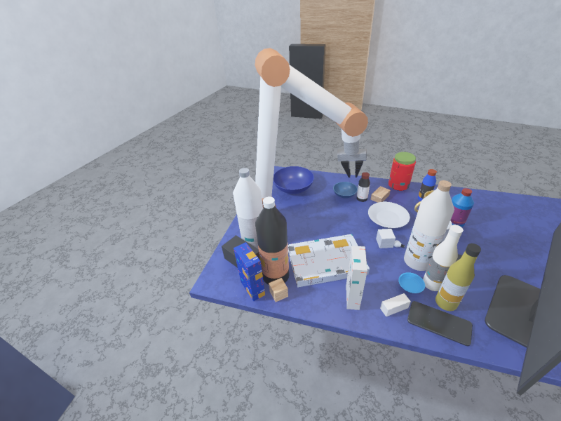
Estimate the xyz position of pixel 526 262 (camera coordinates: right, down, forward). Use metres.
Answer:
(0.794, 0.169, 0.999)

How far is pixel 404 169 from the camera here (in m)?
1.247

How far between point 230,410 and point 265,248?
939mm

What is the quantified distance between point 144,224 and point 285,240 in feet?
5.939

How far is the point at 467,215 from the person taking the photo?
1.103m

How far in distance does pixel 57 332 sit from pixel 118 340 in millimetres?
367

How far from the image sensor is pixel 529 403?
52.49 inches

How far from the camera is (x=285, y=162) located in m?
2.945

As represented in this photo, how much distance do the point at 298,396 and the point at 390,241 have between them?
86.4 cm

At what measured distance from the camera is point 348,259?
100.9 centimetres

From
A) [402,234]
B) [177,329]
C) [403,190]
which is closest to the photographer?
[402,234]

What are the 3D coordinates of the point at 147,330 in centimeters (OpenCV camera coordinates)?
(-72.3, 65.4, 168.2)

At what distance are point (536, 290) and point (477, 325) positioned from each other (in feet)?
0.762

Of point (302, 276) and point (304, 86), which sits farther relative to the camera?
point (302, 276)

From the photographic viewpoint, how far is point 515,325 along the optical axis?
32.69 inches

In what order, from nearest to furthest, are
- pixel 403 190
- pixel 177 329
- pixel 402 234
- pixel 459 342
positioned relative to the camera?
1. pixel 459 342
2. pixel 402 234
3. pixel 403 190
4. pixel 177 329

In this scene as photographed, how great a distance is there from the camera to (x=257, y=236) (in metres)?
0.867

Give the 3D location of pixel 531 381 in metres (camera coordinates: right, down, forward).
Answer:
(0.488, 0.332, 0.602)

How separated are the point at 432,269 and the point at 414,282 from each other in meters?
0.085

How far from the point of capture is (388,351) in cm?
153.3

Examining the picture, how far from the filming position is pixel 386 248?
1.077 meters

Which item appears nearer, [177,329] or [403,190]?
[403,190]

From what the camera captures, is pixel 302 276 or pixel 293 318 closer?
pixel 293 318
